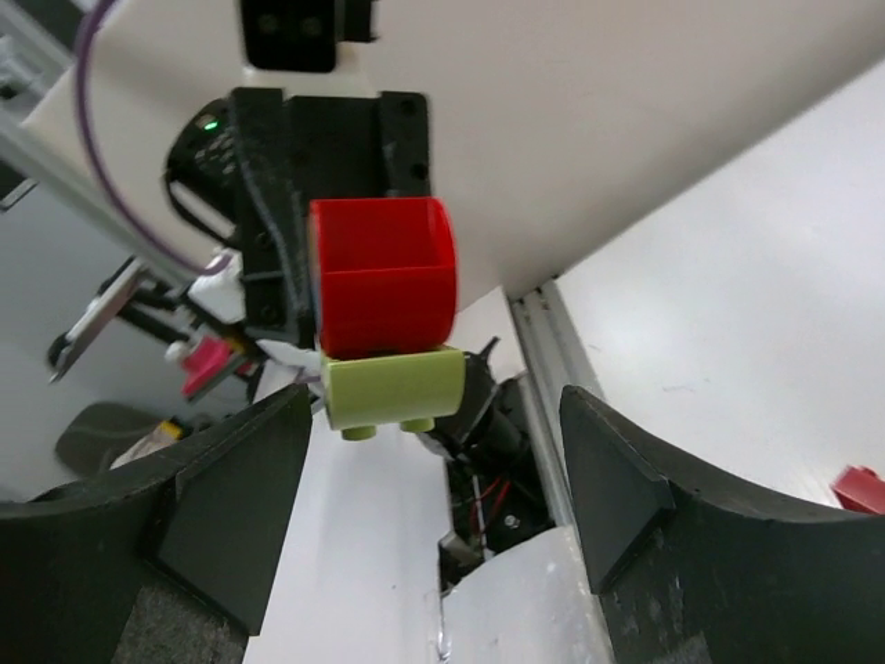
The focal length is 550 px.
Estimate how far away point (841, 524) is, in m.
0.041
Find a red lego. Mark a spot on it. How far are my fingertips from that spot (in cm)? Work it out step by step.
Where the fingertips would meet: at (433, 397), depth ≈ 14.9 cm
Red lego: at (382, 249), depth ≈ 12.6 cm
Forward = object depth − fingertip depth = 12.6 − 14.9 = -2.3 cm
Right of the fingertips ≈ -1.1 cm
Down from the fingertips ≈ -3.7 cm
Distance = √(forward² + right² + down²) = √((-2.3)² + (-1.1)² + (-3.7)²) = 4.5 cm
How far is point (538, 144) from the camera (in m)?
0.677
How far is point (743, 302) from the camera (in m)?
0.501
